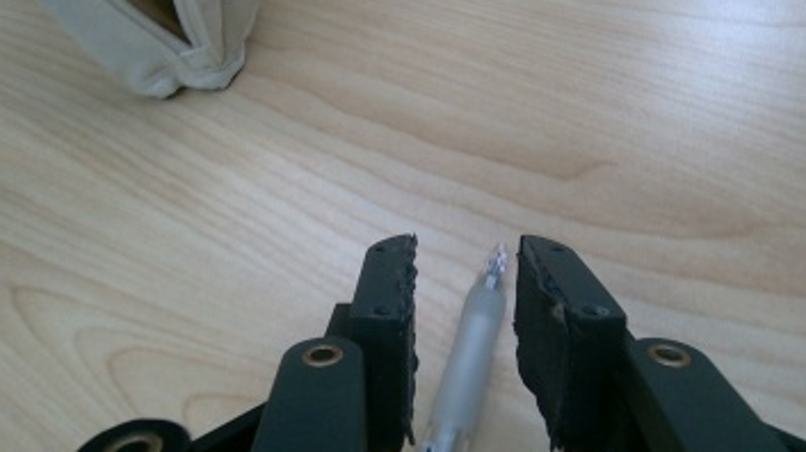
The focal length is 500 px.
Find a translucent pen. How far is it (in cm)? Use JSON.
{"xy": [462, 361], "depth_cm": 13.1}
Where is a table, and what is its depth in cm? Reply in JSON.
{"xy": [683, 110], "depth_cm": 17.4}
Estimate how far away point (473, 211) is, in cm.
16.2
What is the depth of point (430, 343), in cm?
14.3
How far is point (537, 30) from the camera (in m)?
0.20
